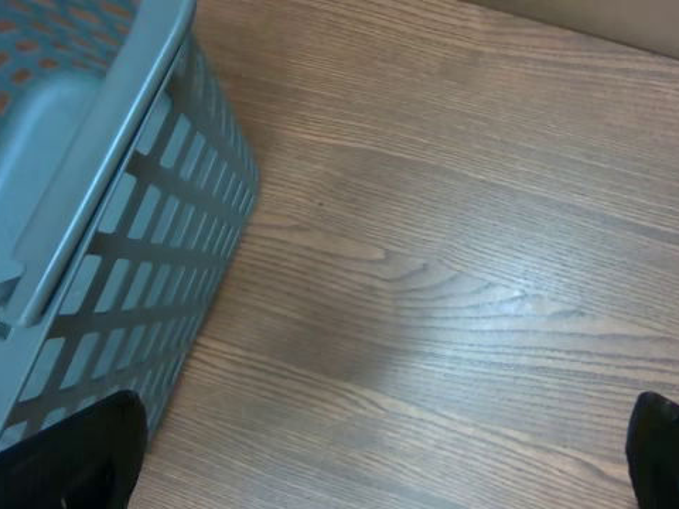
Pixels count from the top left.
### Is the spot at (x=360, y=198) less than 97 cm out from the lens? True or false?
true

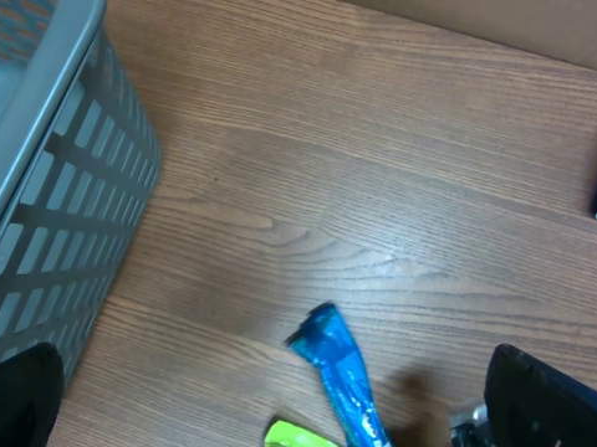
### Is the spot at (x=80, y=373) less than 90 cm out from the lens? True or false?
true

